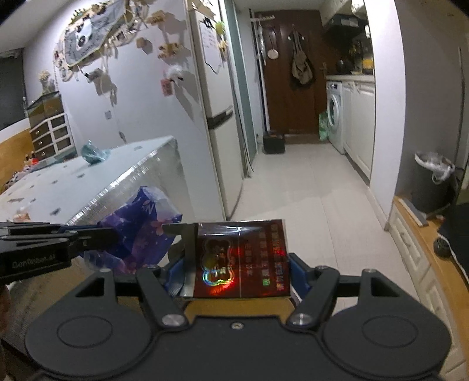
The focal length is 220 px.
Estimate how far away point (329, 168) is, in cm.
205.3
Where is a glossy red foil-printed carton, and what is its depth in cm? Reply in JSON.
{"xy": [241, 259], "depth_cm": 11.9}
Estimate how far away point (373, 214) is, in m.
1.338
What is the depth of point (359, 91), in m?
1.450
